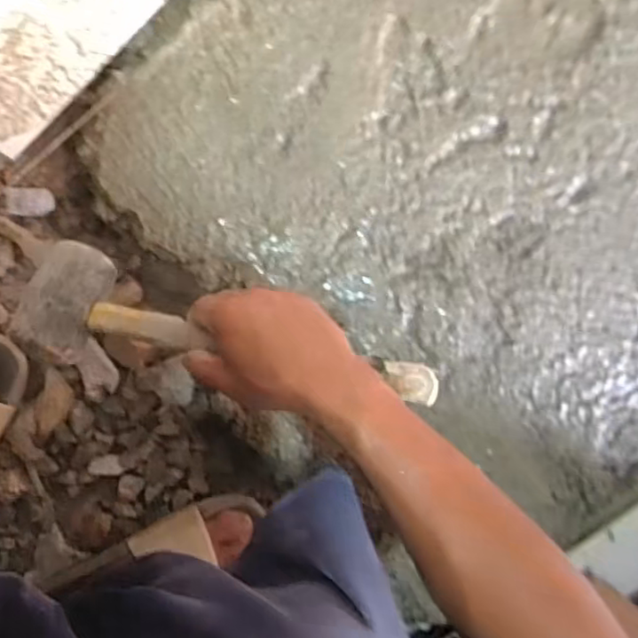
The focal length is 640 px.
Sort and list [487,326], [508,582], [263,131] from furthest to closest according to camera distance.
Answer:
[487,326]
[263,131]
[508,582]

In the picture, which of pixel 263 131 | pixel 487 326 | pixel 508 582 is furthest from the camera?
pixel 487 326

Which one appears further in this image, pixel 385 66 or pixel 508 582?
pixel 385 66

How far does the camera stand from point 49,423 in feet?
1.965

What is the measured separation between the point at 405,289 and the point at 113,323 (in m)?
0.280

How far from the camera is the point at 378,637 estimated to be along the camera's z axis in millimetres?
320

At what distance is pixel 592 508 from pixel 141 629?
0.468 m

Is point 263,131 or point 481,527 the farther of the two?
point 263,131

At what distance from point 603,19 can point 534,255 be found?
0.674 feet

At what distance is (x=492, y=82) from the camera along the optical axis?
1.986ft

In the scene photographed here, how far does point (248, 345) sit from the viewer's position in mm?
392

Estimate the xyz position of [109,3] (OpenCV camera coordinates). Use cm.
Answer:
(-16.6, -24.8, 47.9)

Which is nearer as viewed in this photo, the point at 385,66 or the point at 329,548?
the point at 329,548

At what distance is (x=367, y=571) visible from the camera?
0.356 m

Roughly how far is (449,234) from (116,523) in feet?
1.419

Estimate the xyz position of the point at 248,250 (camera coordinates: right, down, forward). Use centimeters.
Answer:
(-6.8, -6.2, 57.8)

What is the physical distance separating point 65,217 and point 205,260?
0.482ft

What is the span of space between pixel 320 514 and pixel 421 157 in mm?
345

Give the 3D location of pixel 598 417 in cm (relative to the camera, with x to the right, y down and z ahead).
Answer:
(24.7, 9.2, 66.5)

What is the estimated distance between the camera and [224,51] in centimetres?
55.7

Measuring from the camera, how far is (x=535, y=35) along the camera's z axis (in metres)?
0.606

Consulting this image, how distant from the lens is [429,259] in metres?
0.618

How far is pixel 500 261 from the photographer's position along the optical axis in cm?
63.1
